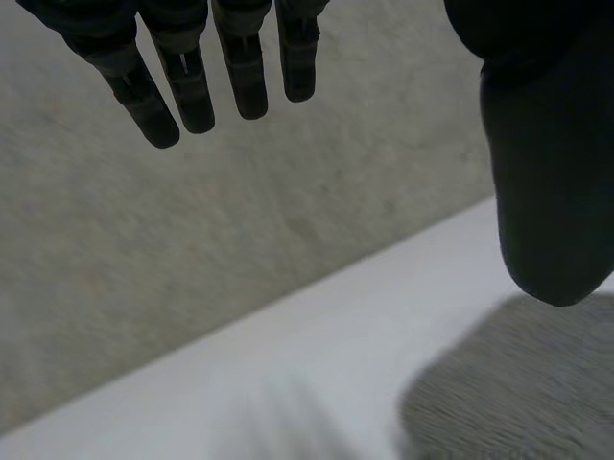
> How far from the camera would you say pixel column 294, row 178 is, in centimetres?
65.2 cm
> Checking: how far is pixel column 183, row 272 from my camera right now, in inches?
23.6 in
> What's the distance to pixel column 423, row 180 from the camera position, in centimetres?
73.9 cm
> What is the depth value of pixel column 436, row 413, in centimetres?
29.7 cm
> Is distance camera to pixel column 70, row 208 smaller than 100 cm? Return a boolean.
True
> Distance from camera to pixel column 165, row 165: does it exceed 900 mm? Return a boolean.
False
